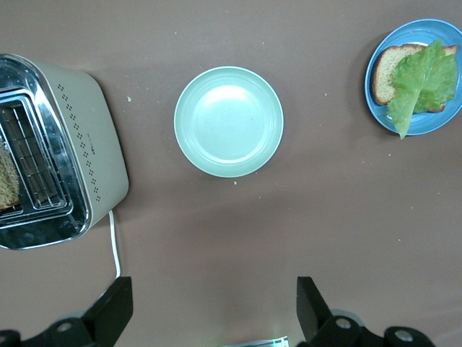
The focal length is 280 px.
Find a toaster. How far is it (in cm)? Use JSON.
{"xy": [86, 137], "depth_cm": 40.1}
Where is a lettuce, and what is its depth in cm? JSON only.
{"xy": [422, 76], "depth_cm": 47.3}
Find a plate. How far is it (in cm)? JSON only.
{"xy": [433, 123], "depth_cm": 52.6}
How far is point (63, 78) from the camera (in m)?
0.381
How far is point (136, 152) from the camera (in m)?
0.538
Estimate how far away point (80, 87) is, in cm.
42.0
